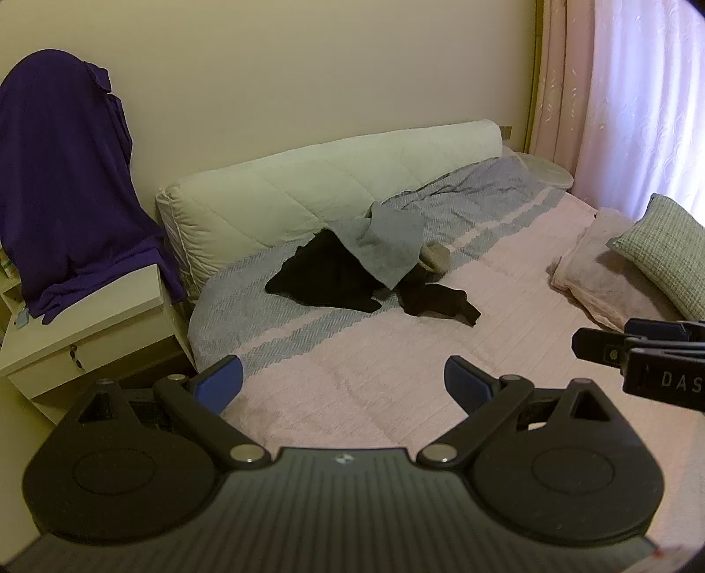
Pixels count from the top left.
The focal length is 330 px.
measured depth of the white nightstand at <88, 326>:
64.1 centimetres
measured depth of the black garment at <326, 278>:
81.6 centimetres
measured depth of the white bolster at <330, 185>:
99.6 centimetres
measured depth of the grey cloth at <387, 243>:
77.4 centimetres
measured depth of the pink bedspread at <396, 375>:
64.8 centimetres
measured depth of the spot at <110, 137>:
67.0 centimetres
